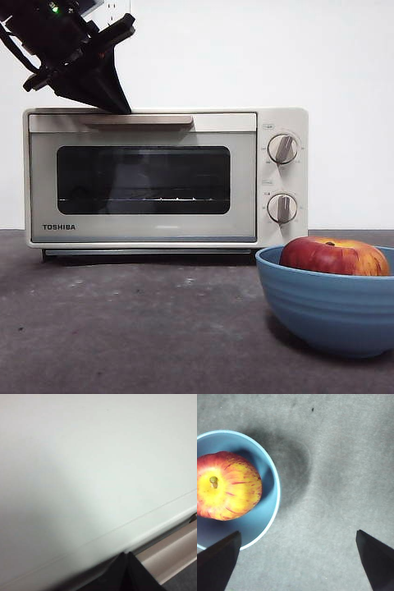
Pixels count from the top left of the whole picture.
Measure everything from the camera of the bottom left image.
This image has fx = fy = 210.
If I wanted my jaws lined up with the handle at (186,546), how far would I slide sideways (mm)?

Right: 39 millimeters

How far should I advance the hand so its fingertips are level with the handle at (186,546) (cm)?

1.8 centimeters

